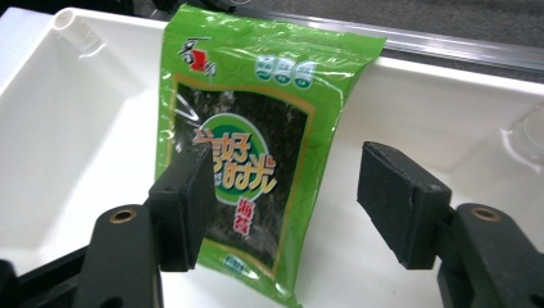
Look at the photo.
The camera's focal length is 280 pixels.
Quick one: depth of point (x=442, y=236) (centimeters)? It's 7.2 centimeters away.
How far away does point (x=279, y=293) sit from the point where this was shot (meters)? The camera is 0.155 meters from point (x=279, y=293).
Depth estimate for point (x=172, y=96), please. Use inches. Depth: 6.3 inches.
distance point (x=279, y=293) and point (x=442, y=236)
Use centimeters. Just about 10.8 centimeters.
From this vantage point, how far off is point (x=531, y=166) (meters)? Roughly 0.116 meters from the viewpoint.
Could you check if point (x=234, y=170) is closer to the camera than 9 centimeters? No.
